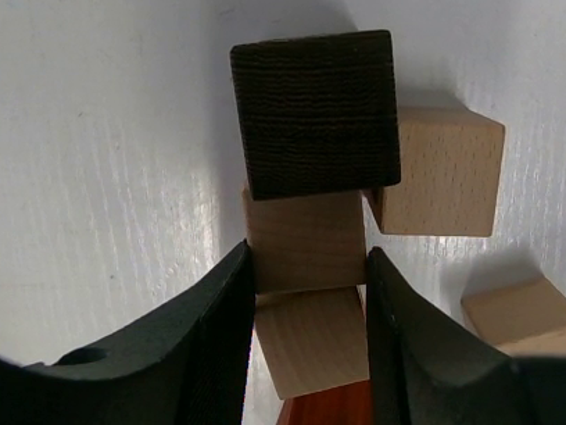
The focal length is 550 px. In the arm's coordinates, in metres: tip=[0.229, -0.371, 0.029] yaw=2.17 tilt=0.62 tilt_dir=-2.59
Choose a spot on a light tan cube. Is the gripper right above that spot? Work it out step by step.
Light tan cube: pixel (311, 332)
Going straight down, the gripper lands at: (310, 254)
Error right in the picture ~ 0.000 m
Error up in the picture ~ -0.018 m
Picture right, in the arm's axes = (cos(yaw), sin(yaw)) = (cos(2.17), sin(2.17)) = (-0.564, 0.826)
Picture up, in the arm's axes = (-sin(yaw), cos(yaw)) = (-0.826, -0.564)
Move = error right * picture right + error up * picture up = 0.000 * (-0.564, 0.826) + (-0.018) * (-0.826, -0.564) = (0.015, 0.010) m
Target = tip + move = (0.229, -0.371) + (0.015, 0.010) = (0.244, -0.361) m
Length of the move = sqrt(0.015**2 + 0.010**2) = 0.018 m
Lined up (within 0.02 m)? 0.018 < 0.02, so yes
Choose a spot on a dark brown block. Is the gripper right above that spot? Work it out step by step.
Dark brown block: pixel (314, 96)
Going straight down, the gripper lands at: (310, 254)
Error right in the picture ~ 0.001 m
Error up in the picture ~ 0.046 m
Picture right, in the arm's axes = (cos(yaw), sin(yaw)) = (cos(2.17), sin(2.17)) = (-0.564, 0.826)
Picture up, in the arm's axes = (-sin(yaw), cos(yaw)) = (-0.826, -0.564)
Move = error right * picture right + error up * picture up = 0.001 * (-0.564, 0.826) + 0.046 * (-0.826, -0.564) = (-0.039, -0.025) m
Target = tip + move = (0.229, -0.371) + (-0.039, -0.025) = (0.190, -0.396) m
Length of the move = sqrt((-0.039)**2 + (-0.025)**2) = 0.046 m
Lined up (within 0.02 m)? 0.046 >= 0.02, so no
